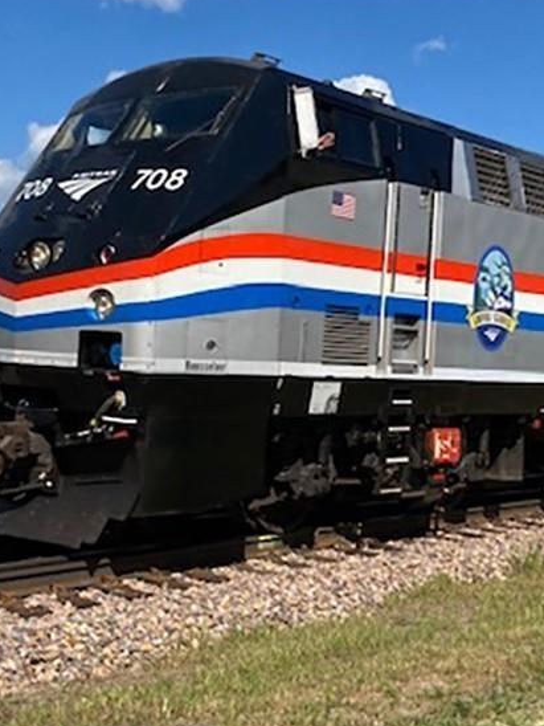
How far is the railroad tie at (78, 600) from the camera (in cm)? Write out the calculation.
Edges: (56, 590), (94, 606)
Real size ≈ 30.9 cm
Size in the image = √((94 − 56)² + (606 − 590)²) = 41 px
Focal length ≈ 1170 px
Depth = focal length × real size ÷ size in the image = 1170 × 30.9 ÷ 41 = 881.8 cm
